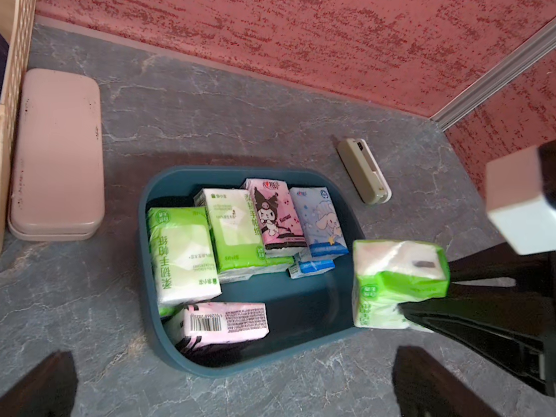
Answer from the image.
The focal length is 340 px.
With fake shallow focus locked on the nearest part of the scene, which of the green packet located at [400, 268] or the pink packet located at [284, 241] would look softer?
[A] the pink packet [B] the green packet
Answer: A
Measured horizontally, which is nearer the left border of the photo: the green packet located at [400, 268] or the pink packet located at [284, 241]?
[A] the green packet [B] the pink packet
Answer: B
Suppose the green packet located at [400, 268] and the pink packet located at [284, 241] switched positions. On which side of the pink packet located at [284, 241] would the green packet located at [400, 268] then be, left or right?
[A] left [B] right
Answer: A
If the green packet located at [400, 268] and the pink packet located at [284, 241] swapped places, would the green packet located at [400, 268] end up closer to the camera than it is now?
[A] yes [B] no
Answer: B
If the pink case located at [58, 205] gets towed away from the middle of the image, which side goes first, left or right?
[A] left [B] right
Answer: A
